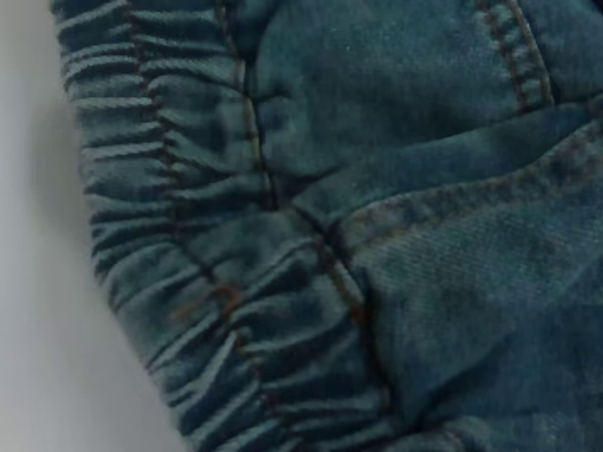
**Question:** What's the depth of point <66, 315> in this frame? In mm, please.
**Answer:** 239 millimetres

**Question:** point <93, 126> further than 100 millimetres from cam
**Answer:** yes

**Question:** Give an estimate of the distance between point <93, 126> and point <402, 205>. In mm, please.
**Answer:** 77 millimetres

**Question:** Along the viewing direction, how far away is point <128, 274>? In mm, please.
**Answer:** 235 millimetres

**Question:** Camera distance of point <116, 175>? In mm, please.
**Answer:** 242 millimetres

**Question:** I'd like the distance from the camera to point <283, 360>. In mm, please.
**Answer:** 229 millimetres

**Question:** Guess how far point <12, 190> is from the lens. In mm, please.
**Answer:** 247 millimetres

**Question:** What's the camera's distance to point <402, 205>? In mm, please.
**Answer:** 242 millimetres

